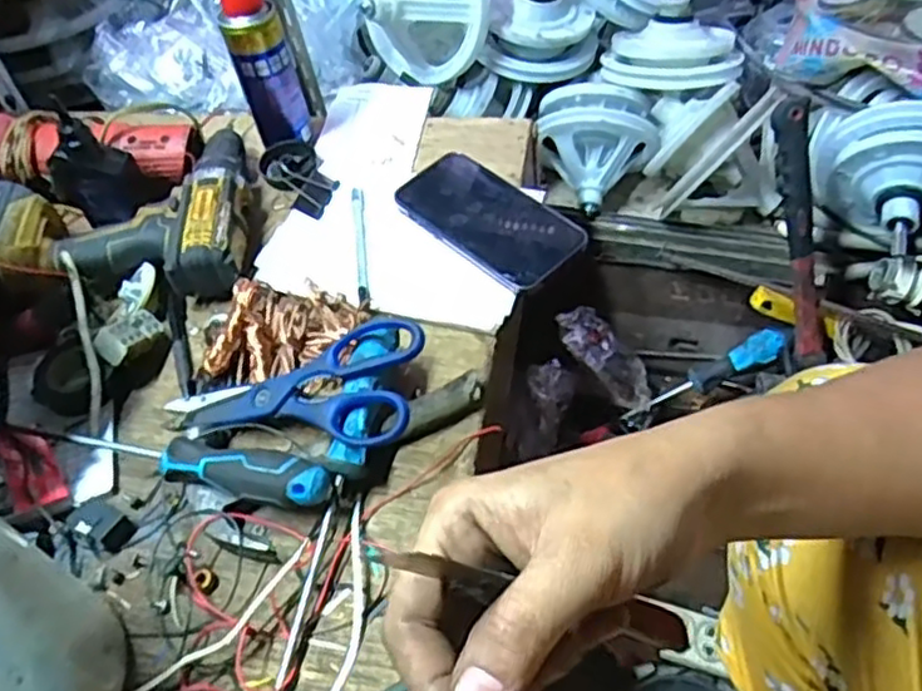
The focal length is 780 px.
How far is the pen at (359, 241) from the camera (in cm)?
65.8
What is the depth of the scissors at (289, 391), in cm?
54.7
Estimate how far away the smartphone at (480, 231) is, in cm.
64.8
